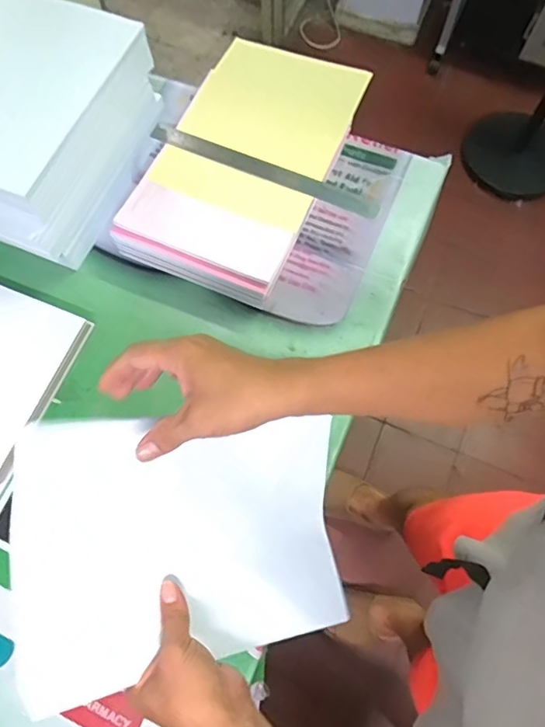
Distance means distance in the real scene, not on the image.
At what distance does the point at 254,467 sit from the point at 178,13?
6.163 ft

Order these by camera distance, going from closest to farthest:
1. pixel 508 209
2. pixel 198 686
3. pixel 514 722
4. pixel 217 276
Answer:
pixel 514 722 < pixel 198 686 < pixel 217 276 < pixel 508 209

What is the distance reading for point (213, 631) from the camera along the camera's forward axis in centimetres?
44.4

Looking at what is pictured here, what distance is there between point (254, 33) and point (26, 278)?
1.46m

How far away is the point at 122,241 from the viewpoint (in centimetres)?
64.6

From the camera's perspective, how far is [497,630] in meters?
0.37

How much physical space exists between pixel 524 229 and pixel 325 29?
1.00 metres

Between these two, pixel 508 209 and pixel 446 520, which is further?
pixel 508 209

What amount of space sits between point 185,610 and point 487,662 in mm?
233

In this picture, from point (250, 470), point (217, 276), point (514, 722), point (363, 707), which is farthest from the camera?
point (363, 707)

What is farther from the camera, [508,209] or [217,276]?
[508,209]

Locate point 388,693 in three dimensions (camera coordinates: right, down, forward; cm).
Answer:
(26.4, 75.2, 115.5)

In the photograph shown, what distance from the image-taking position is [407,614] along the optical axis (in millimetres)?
1123

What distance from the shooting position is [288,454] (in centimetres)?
52.7

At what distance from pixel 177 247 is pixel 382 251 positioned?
0.27m

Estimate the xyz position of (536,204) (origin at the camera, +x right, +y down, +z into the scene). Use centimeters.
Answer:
(80.7, -48.5, 154.8)

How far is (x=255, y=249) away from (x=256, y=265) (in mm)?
22

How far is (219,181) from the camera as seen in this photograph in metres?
0.68

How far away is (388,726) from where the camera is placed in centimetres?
112.8

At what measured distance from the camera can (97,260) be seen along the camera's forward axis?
68.8cm

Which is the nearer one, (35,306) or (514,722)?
(514,722)

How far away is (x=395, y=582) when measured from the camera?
3.999ft

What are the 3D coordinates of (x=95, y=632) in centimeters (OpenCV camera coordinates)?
(-14.5, 22.1, 41.7)
